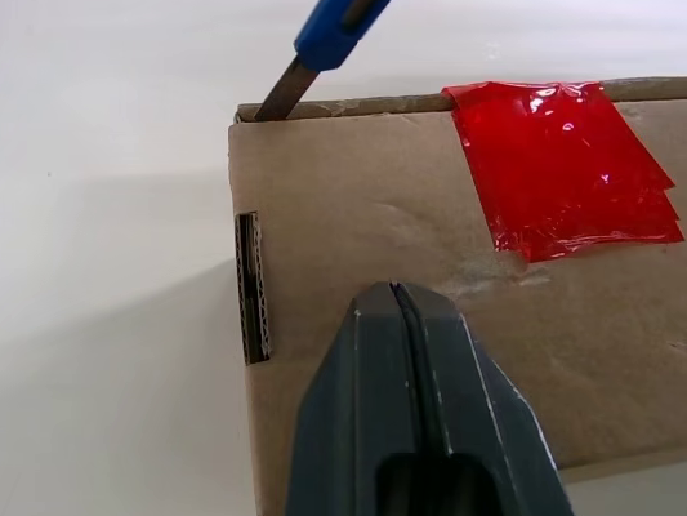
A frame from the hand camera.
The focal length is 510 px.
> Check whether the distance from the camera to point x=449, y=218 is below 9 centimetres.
No
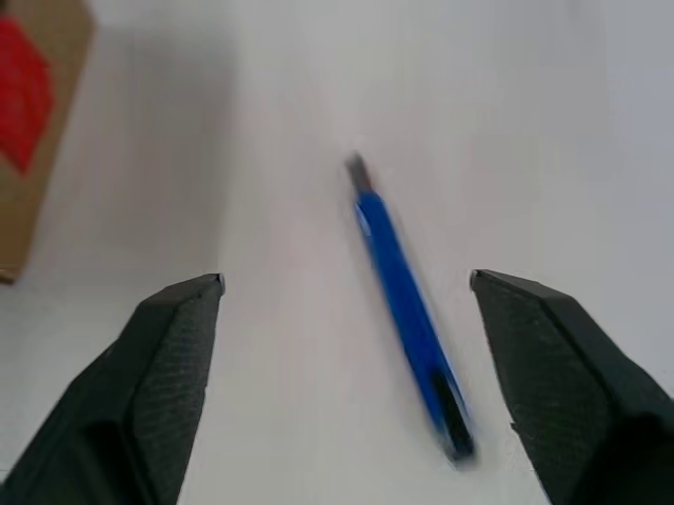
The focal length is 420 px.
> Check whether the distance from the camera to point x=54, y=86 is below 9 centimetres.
No
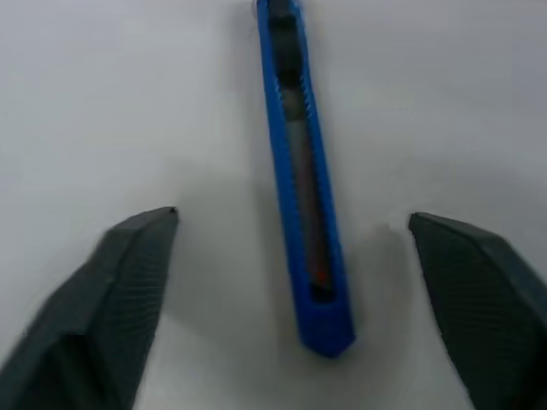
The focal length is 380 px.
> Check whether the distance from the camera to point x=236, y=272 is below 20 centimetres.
Yes
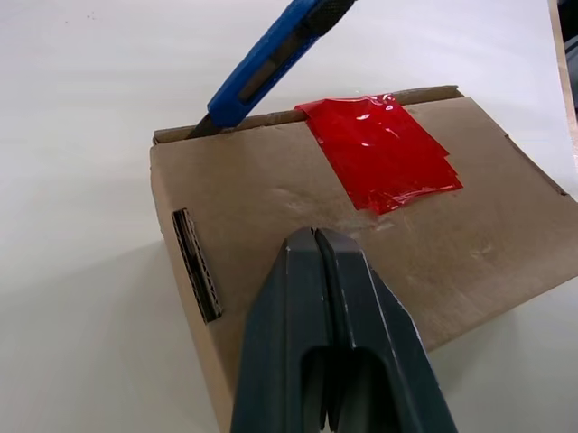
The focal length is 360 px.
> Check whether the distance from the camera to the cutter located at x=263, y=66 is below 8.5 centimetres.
No
